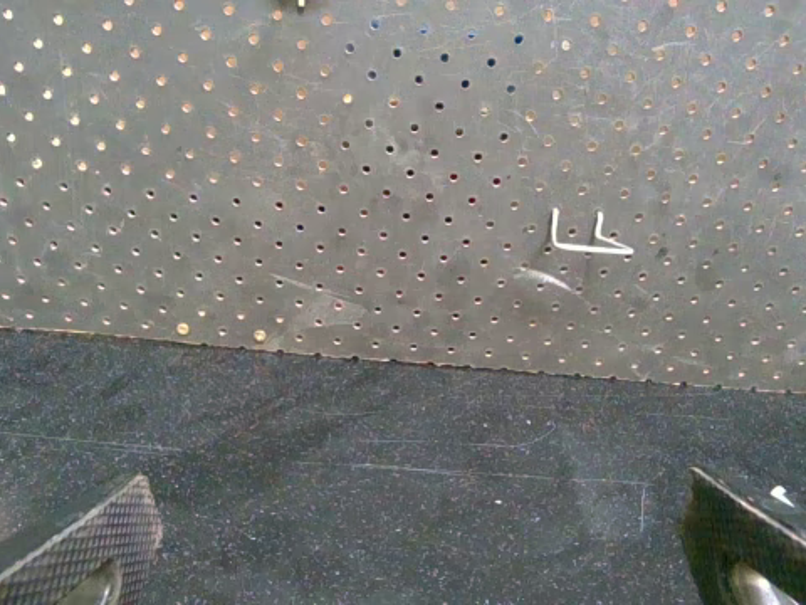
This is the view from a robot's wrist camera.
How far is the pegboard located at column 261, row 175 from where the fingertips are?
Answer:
Roughly 270 mm.
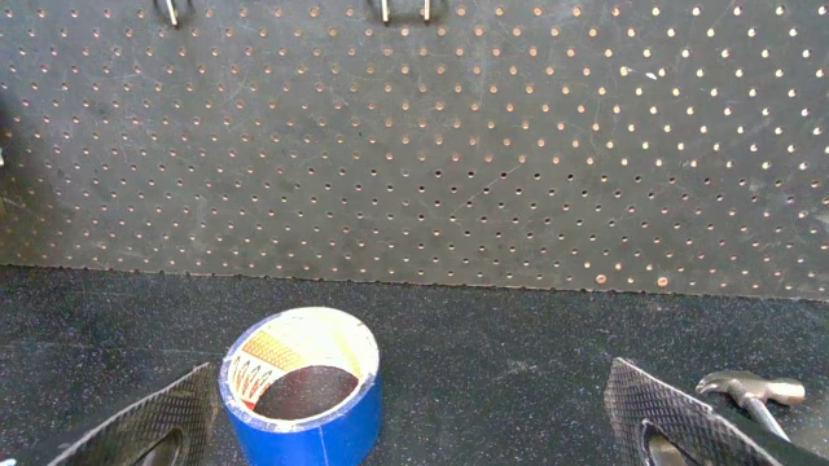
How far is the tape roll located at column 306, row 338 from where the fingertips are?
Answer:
Roughly 204 mm.
